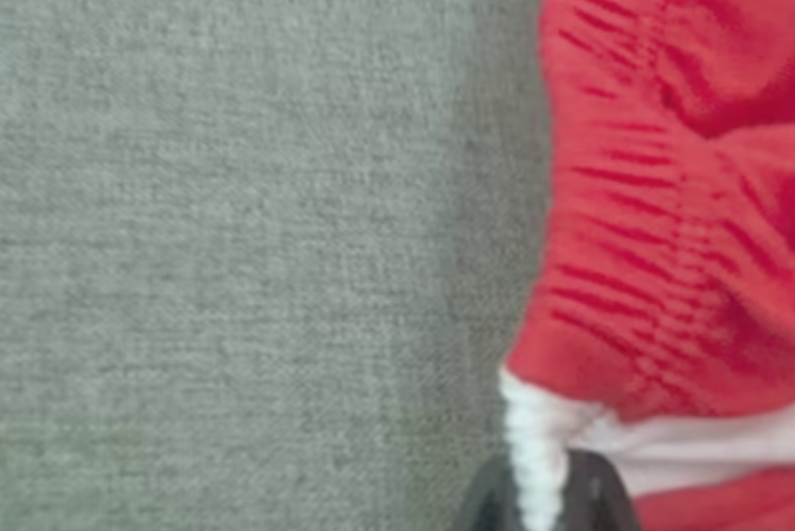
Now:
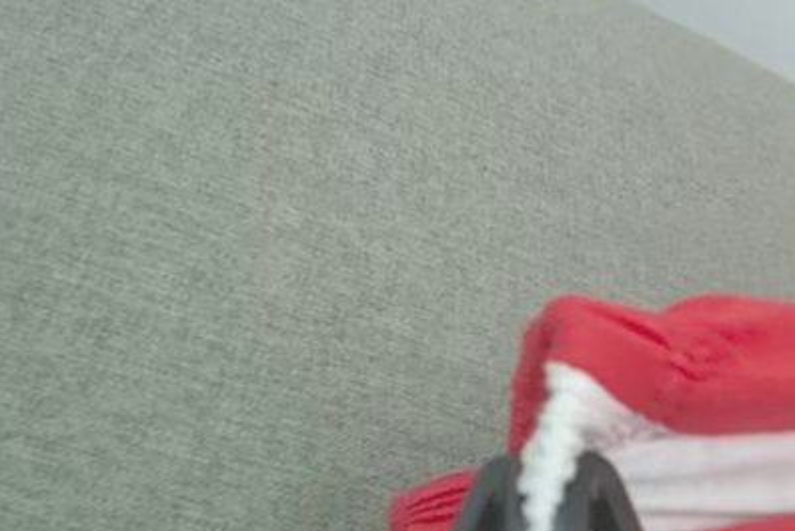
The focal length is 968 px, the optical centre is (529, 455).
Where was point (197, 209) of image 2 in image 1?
out of view
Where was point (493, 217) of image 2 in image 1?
out of view
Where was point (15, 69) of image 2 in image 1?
out of view
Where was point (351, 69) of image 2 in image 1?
out of view
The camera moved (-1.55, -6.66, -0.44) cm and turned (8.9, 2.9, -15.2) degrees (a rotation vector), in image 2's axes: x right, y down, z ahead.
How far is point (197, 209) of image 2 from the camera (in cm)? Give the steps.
Match in image 1: out of view, so can't triangulate
Depth: about 17.2 cm
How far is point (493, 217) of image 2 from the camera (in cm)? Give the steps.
Match in image 1: out of view, so can't triangulate
Depth: about 20.6 cm
